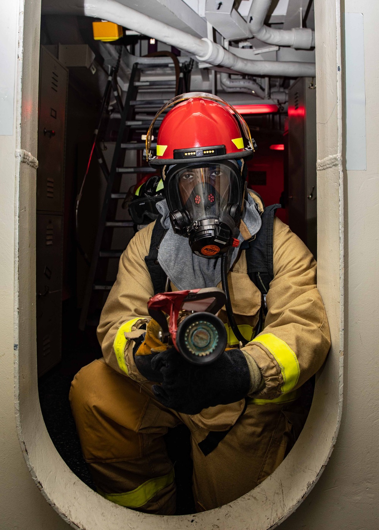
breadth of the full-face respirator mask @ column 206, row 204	0.18 m
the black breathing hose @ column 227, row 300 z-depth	1.26 m
